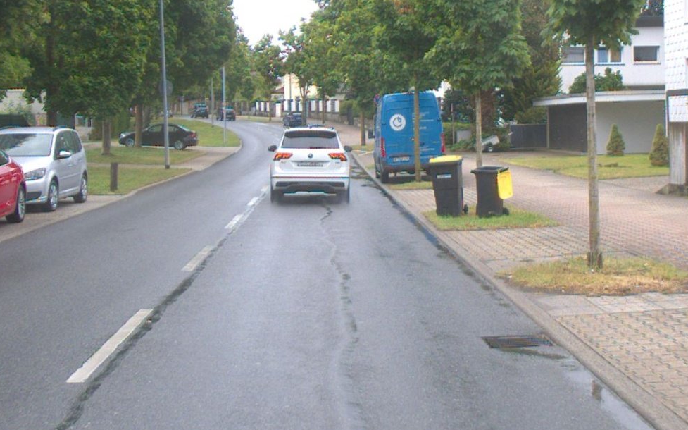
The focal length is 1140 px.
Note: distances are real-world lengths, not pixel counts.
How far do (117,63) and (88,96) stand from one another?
86.2 inches

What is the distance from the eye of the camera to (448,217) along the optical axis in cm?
2026

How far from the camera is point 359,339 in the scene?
881cm

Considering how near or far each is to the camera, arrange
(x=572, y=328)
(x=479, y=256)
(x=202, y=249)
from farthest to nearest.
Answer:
(x=202, y=249)
(x=479, y=256)
(x=572, y=328)

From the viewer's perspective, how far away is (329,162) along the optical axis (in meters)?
24.9

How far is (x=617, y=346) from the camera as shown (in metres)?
8.28

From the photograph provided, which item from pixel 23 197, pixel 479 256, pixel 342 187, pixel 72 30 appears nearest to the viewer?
pixel 479 256

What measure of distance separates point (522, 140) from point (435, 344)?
5315 cm

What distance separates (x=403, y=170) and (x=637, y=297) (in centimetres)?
2352

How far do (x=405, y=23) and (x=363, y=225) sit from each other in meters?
11.7

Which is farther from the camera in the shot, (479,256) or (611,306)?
(479,256)

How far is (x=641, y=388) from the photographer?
701 cm

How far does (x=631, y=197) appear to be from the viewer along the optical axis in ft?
77.8

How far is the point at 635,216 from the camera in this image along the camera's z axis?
62.2ft

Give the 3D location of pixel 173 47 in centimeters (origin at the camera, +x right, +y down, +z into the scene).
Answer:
(-756, -706, 5009)

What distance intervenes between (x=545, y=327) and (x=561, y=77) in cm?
6723

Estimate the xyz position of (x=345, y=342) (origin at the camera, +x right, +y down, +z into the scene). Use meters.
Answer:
(0.01, 0.90, 8.62)

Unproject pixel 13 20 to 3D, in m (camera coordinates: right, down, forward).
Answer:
(-5.44, -3.04, 18.56)

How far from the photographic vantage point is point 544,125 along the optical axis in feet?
199

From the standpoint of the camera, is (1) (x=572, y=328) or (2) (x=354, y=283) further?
(2) (x=354, y=283)

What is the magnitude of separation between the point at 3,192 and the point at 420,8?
50.8 feet

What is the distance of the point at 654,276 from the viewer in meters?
11.4

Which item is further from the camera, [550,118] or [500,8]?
[550,118]
